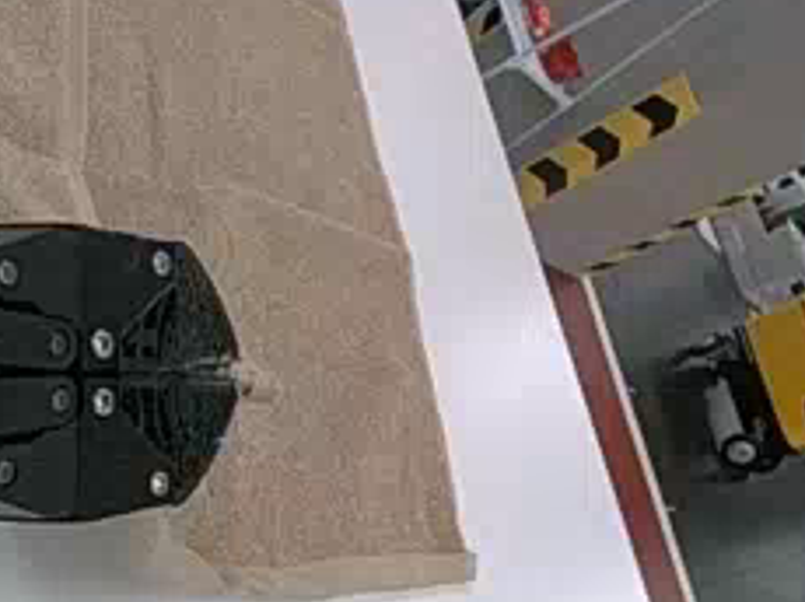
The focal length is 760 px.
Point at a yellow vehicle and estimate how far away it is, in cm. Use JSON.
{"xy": [785, 397], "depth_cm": 382.2}
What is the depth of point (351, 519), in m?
0.359
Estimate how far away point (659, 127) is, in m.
2.237
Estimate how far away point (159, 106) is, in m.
0.358
